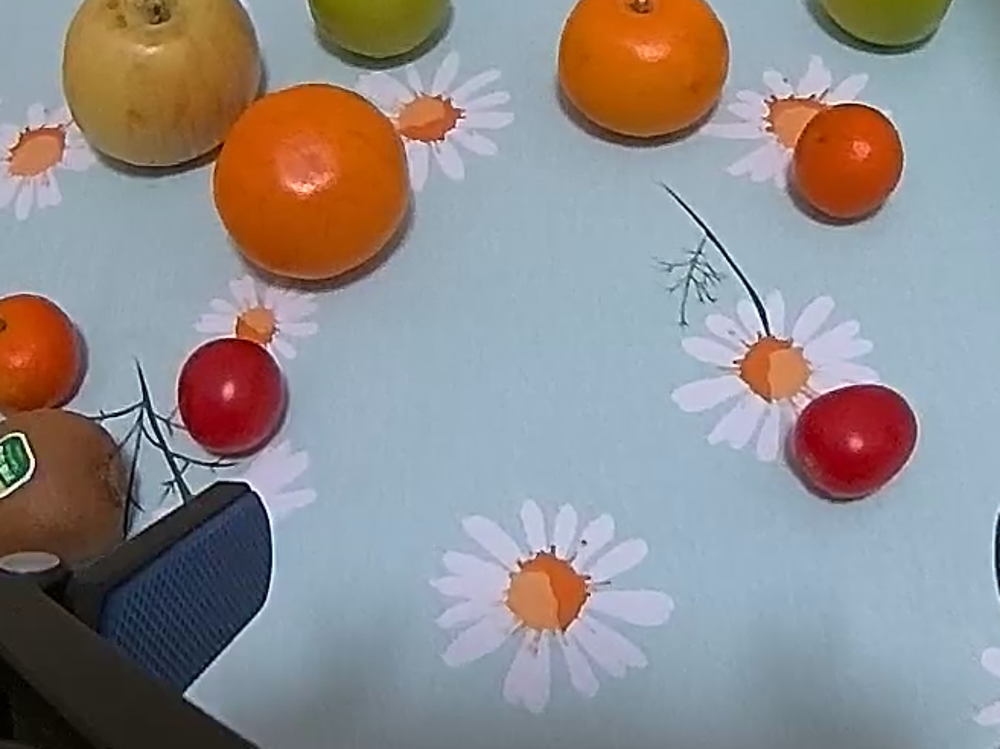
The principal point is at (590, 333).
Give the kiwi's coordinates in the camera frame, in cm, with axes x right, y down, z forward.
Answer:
(-15.5, 6.9, 26.8)
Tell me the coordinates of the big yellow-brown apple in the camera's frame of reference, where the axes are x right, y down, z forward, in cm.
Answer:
(-15.1, -5.3, 35.0)
